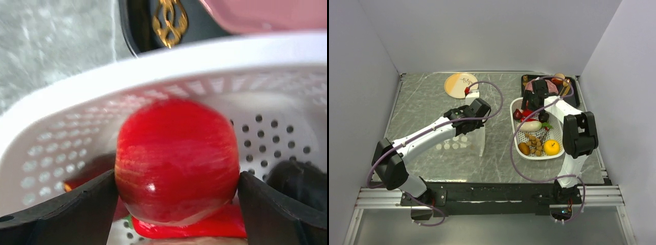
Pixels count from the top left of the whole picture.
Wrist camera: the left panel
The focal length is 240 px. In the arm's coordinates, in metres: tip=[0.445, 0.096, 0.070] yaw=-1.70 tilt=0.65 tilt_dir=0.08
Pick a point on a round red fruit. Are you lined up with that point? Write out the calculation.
Round red fruit: pixel (178, 160)
Where the gripper would land if lowered straight down: (176, 177)
Offset right in the picture: about 0.006 m
Offset up in the picture: about 0.020 m
Picture right, in the arm's axes = (cos(yaw), sin(yaw)) = (cos(-1.70), sin(-1.70)) = (-0.129, -0.992)
Picture up, in the arm's axes = (-sin(yaw), cos(yaw)) = (0.992, -0.129)
Move = offset right * picture right + offset up * picture up = 0.006 * (-0.129, -0.992) + 0.020 * (0.992, -0.129) = (0.019, -0.009) m
Target = tip + move = (0.445, 0.096) + (0.019, -0.009) = (0.464, 0.087) m
Distance to move = sqrt(0.019^2 + (-0.009)^2) = 0.021 m
Lined up (within 0.02 m)? 0.021 >= 0.02, so no
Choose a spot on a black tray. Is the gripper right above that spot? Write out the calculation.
Black tray: pixel (137, 31)
Where the gripper would land if lowered straight down: (176, 177)
Offset right in the picture: about -0.033 m
Offset up in the picture: about 0.092 m
Picture right, in the arm's axes = (cos(yaw), sin(yaw)) = (cos(-1.70), sin(-1.70)) = (-0.129, -0.992)
Picture up, in the arm's axes = (-sin(yaw), cos(yaw)) = (0.992, -0.129)
Move = offset right * picture right + offset up * picture up = -0.033 * (-0.129, -0.992) + 0.092 * (0.992, -0.129) = (0.096, 0.021) m
Target = tip + move = (0.445, 0.096) + (0.096, 0.021) = (0.541, 0.117) m
Distance to move = sqrt(0.096^2 + 0.021^2) = 0.098 m
Lined up (within 0.02 m)? 0.098 >= 0.02, so no
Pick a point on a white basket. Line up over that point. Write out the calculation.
White basket: pixel (38, 142)
Where the gripper would land if lowered straight down: (176, 177)
Offset right in the picture: about -0.082 m
Offset up in the picture: about 0.023 m
Picture right, in the arm's axes = (cos(yaw), sin(yaw)) = (cos(-1.70), sin(-1.70)) = (-0.129, -0.992)
Picture up, in the arm's axes = (-sin(yaw), cos(yaw)) = (0.992, -0.129)
Move = offset right * picture right + offset up * picture up = -0.082 * (-0.129, -0.992) + 0.023 * (0.992, -0.129) = (0.033, 0.078) m
Target = tip + move = (0.445, 0.096) + (0.033, 0.078) = (0.478, 0.174) m
Distance to move = sqrt(0.033^2 + 0.078^2) = 0.085 m
Lined up already (within 0.02 m)? 0.085 >= 0.02, so no
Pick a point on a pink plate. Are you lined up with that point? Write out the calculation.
Pink plate: pixel (292, 12)
Where the gripper would land if lowered straight down: (176, 177)
Offset right in the picture: about 0.067 m
Offset up in the picture: about 0.099 m
Picture right, in the arm's axes = (cos(yaw), sin(yaw)) = (cos(-1.70), sin(-1.70)) = (-0.129, -0.992)
Picture up, in the arm's axes = (-sin(yaw), cos(yaw)) = (0.992, -0.129)
Move = offset right * picture right + offset up * picture up = 0.067 * (-0.129, -0.992) + 0.099 * (0.992, -0.129) = (0.090, -0.079) m
Target = tip + move = (0.445, 0.096) + (0.090, -0.079) = (0.535, 0.017) m
Distance to move = sqrt(0.090^2 + (-0.079)^2) = 0.120 m
Lined up (within 0.02 m)? 0.120 >= 0.02, so no
